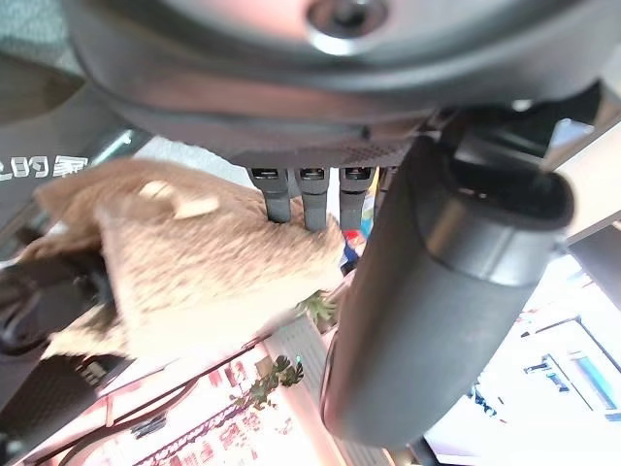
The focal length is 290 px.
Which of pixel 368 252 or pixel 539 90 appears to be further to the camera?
pixel 368 252

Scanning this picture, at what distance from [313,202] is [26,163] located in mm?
318

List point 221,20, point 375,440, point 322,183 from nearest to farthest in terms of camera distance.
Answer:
point 221,20 < point 375,440 < point 322,183

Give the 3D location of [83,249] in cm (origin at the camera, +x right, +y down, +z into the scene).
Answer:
(-13.1, 0.2, 15.5)

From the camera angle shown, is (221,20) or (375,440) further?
(375,440)

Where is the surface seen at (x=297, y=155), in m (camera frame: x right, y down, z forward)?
(-0.009, -0.026, 0.084)

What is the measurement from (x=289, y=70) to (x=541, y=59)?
0.04m

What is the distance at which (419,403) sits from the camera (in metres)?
0.07

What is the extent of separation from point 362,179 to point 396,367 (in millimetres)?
83

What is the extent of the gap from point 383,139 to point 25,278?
0.17m

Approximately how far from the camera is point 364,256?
75 millimetres

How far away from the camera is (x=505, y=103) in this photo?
0.05 metres

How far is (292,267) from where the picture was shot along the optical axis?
0.15 meters

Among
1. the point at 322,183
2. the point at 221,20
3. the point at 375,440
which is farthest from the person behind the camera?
the point at 322,183

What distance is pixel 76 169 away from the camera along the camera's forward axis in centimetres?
30.9

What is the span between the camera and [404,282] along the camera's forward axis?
0.06 meters

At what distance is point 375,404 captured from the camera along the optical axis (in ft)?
0.26

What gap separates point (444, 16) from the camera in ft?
0.13

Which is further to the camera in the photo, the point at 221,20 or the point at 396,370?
the point at 396,370

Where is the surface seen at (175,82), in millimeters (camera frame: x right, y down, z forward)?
(-25, -26, 47)

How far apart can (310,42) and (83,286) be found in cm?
17.2

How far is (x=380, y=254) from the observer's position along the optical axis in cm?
6.7
